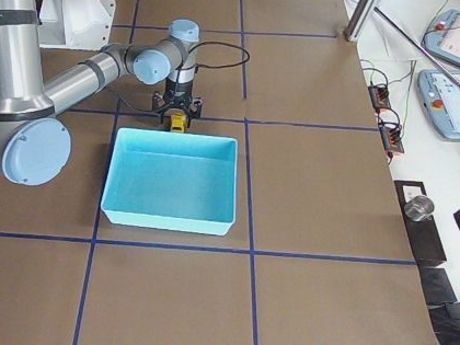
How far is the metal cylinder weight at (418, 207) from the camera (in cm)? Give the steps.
Opposite edges: (403, 207), (433, 207)
Real size ≈ 7.9 cm
Size in the image = 433 − 403 = 30 px
Focal length ≈ 400 px
Depth = focal length × real size / size in the image = 400 × 7.9 / 30 = 105.3 cm
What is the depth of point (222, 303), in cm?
93.8
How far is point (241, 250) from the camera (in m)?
1.008
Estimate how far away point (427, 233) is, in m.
1.074
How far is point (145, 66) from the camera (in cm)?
91.7
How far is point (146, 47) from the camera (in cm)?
95.7
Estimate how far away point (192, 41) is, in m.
0.983
